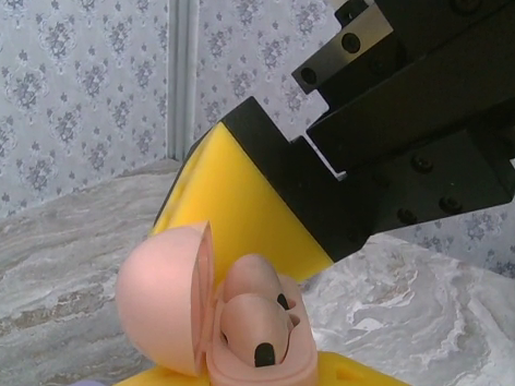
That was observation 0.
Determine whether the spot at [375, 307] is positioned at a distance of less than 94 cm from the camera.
Yes.

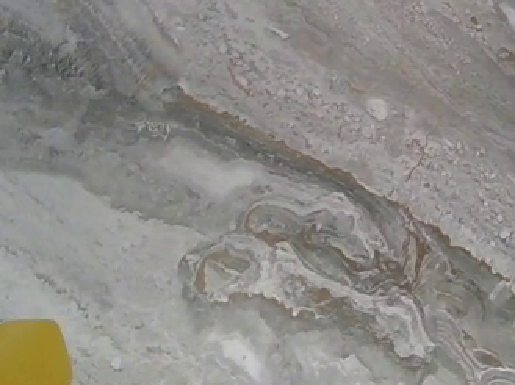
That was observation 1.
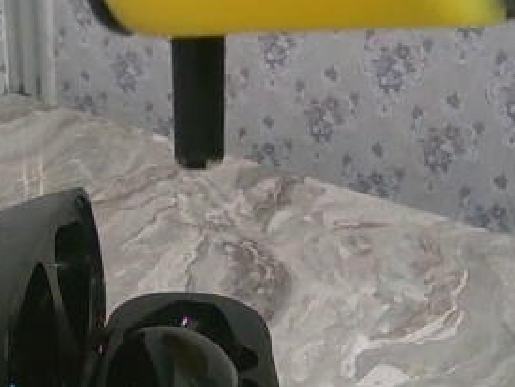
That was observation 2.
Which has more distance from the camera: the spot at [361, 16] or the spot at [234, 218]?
The spot at [234, 218].

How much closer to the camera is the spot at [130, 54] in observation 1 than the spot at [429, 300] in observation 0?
31.7 cm.

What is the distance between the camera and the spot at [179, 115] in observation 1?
22.5 cm.

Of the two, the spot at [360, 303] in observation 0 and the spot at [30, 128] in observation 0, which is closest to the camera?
The spot at [360, 303] in observation 0.

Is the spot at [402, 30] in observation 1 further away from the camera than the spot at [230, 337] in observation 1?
Yes.

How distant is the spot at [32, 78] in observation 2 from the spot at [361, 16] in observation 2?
88.2 cm.

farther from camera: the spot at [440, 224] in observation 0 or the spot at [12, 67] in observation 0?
The spot at [440, 224] in observation 0.

